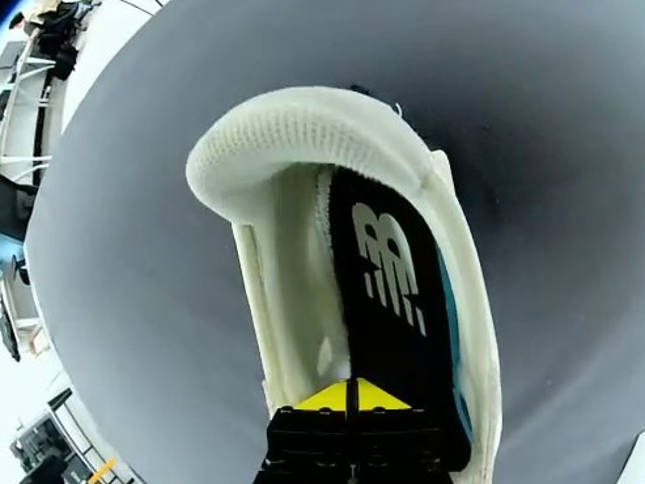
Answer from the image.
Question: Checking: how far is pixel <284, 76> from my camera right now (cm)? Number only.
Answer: 15.9

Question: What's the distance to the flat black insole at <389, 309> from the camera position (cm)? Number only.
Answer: 11.0

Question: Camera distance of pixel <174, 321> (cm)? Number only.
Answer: 21.3

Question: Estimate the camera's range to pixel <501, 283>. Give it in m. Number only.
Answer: 0.137

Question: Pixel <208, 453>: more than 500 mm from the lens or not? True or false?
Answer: False

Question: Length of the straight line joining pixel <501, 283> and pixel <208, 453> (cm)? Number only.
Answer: 35.6

